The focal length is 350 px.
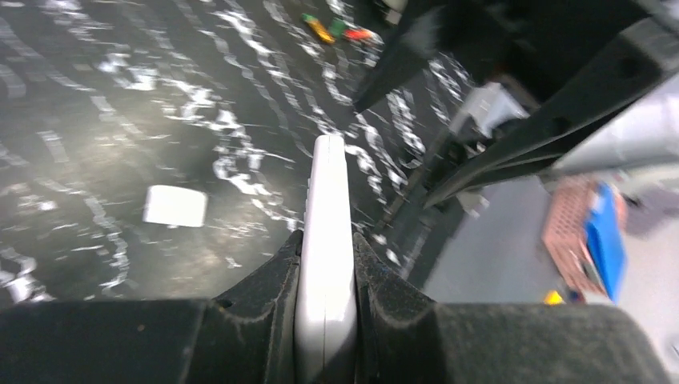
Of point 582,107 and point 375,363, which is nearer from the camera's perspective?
point 375,363

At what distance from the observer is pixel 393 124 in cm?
52.7

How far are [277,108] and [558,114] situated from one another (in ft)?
1.026

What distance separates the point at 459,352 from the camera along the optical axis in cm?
3.8

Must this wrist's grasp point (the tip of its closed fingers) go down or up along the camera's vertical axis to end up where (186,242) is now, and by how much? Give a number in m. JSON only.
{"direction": "down", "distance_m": 0.027}

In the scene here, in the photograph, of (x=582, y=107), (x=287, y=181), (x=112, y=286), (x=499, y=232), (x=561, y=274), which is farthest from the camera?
(x=561, y=274)

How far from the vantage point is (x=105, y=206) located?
0.297 m

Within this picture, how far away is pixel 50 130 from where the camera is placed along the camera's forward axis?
0.279 meters

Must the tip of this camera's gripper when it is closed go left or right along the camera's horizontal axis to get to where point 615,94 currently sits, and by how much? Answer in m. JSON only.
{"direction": "right", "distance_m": 0.112}

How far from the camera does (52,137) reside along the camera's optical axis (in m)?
0.280

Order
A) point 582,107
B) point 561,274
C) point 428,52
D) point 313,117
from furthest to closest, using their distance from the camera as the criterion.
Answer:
point 561,274 → point 313,117 → point 428,52 → point 582,107

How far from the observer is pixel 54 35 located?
287 millimetres

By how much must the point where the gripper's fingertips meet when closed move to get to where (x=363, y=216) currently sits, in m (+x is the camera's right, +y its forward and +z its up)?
(0.043, 0.324, -0.011)

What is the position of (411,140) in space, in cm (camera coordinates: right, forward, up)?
(12.3, 54.8, 8.7)

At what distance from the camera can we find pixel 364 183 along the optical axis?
1.578 ft

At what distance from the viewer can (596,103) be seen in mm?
140

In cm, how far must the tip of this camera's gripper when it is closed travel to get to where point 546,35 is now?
14.1

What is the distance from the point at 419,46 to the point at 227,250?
0.265m

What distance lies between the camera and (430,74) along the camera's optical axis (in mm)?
595

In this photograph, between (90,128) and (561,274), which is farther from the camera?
(561,274)

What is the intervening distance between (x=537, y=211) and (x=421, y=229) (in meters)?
0.411

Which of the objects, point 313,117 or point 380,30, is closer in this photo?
point 313,117

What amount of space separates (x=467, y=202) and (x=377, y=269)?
570 millimetres

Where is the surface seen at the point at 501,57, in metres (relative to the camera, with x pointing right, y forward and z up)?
(0.096, 0.196, 0.079)

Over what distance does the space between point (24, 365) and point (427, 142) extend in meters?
0.581

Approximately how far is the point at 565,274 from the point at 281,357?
94.1cm

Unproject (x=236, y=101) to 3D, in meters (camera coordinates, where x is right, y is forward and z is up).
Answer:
(-0.106, 0.378, 0.103)
